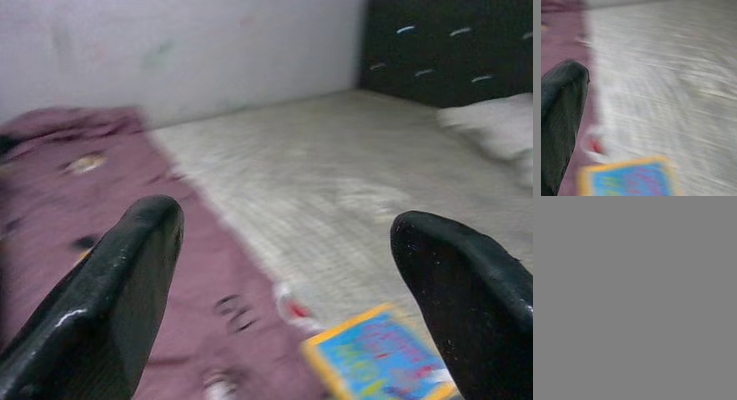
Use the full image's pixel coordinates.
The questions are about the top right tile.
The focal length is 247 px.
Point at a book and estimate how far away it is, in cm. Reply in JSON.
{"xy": [630, 188], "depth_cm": 47.6}
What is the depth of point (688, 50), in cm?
96.8
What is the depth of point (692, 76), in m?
0.815
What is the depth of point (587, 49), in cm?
97.4
